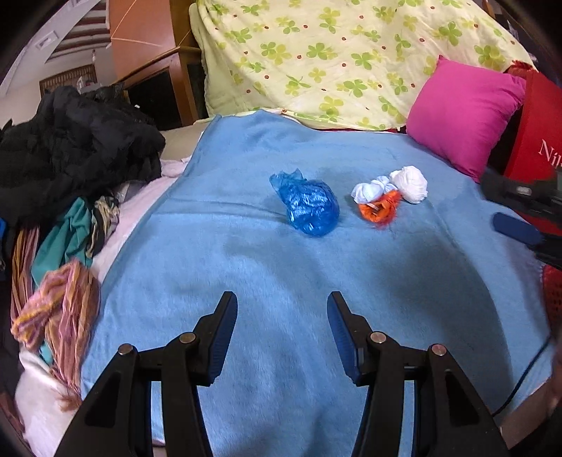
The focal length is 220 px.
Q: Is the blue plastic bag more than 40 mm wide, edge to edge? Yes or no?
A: yes
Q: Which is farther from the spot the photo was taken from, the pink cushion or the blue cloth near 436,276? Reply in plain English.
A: Between the blue cloth near 436,276 and the pink cushion, the one that lies farther from the camera is the pink cushion.
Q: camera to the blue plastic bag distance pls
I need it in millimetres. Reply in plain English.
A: The picture puts the blue plastic bag at a depth of 249 mm.
